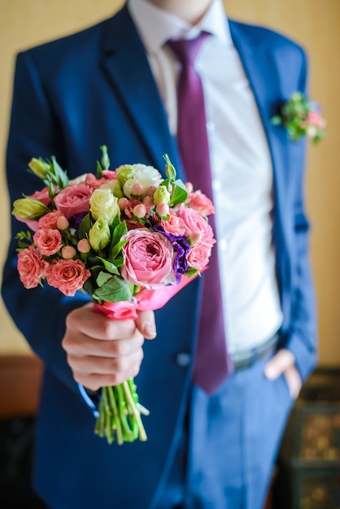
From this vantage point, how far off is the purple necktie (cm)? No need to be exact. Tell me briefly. The depth is 107 centimeters.
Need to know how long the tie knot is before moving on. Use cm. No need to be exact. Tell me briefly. Around 6 centimeters long.
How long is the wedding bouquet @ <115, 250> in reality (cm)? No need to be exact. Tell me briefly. Maybe 33 centimeters.
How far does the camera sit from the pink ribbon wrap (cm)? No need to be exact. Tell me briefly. Close to 89 centimeters.
